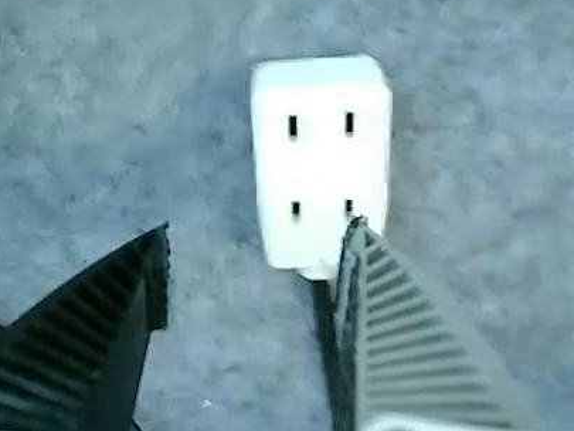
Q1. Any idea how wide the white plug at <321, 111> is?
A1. My estimate is 0.032 m.

